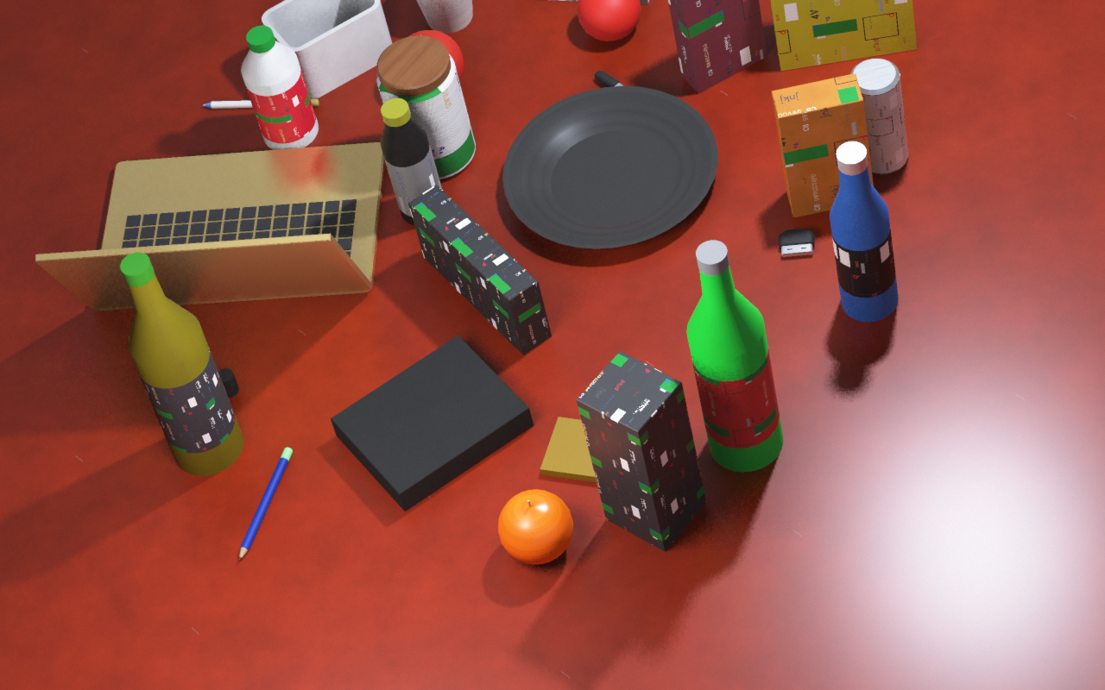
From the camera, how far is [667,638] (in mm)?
3085

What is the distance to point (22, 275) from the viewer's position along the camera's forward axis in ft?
11.564

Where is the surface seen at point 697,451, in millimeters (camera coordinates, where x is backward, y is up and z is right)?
(-3222, -109, 149)

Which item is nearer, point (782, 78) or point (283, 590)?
point (283, 590)

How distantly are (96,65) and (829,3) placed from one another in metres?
0.881

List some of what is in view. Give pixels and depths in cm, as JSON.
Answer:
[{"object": "box", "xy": [642, 450], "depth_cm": 302.1}]

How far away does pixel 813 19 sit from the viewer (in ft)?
11.409

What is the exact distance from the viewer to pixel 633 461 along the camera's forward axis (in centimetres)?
305.0

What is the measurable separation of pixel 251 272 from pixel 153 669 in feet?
1.474

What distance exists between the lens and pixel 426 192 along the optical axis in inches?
133.07

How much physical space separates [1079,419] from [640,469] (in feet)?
1.518

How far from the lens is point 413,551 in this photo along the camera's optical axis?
320.0 centimetres

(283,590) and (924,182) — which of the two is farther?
(924,182)

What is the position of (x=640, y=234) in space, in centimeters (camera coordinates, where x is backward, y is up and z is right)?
(-339.5, 11.9, 9.5)

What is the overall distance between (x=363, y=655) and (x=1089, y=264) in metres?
0.861

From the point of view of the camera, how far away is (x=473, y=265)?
3305 mm

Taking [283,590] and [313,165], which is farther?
[313,165]

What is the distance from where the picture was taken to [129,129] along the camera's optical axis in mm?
3642
